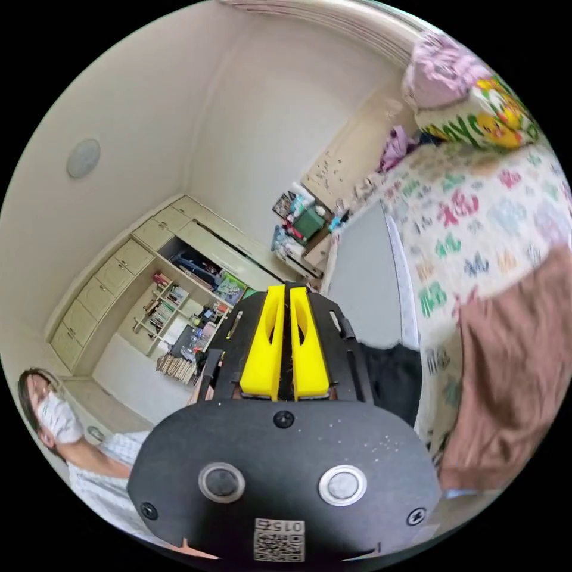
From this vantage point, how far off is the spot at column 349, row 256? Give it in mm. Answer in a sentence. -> The estimated depth of the spot at column 349, row 256 from the camera is 1159 millimetres.
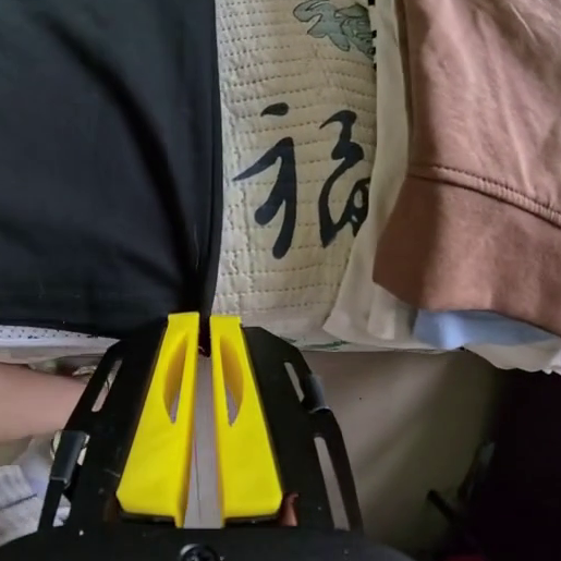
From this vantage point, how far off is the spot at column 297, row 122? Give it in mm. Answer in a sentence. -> The estimated depth of the spot at column 297, row 122 from the camera is 216 millimetres.
